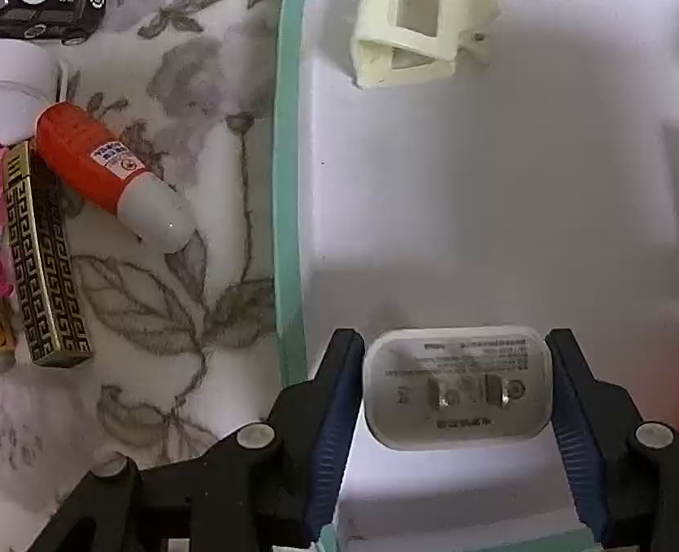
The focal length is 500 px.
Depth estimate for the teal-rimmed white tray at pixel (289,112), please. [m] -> Approximately 0.144 meters.
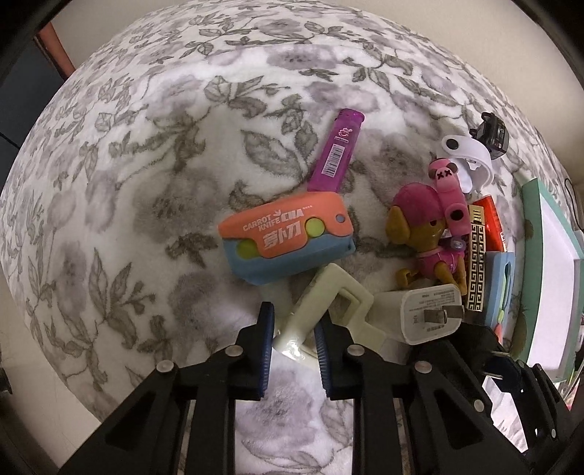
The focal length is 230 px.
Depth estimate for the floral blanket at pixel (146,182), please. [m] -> Approximately 0.142 meters.
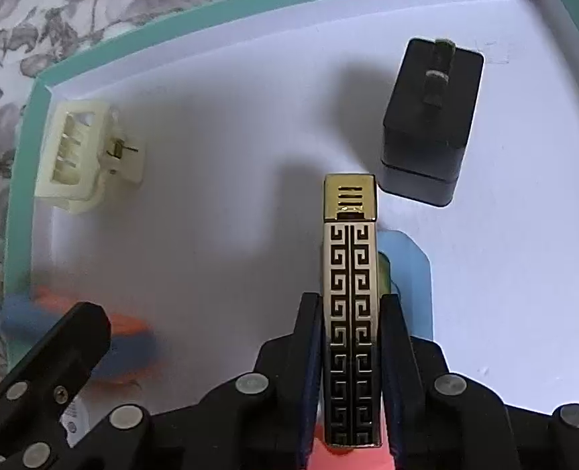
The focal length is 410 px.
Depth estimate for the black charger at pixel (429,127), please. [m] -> Approximately 0.114 meters.
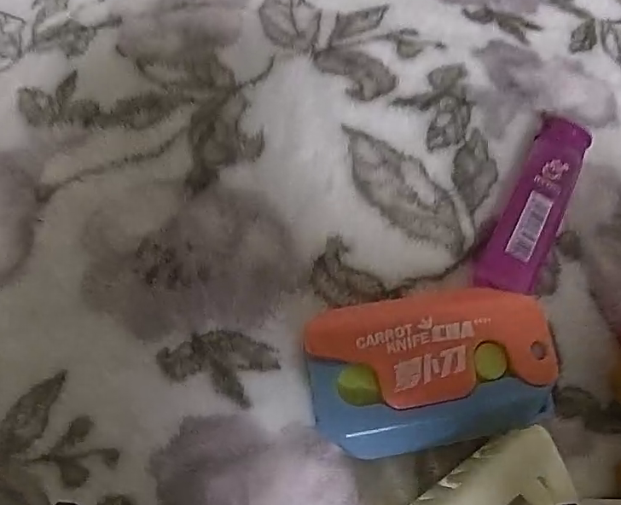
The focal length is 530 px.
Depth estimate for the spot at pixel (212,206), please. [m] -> Approximately 0.176 meters.
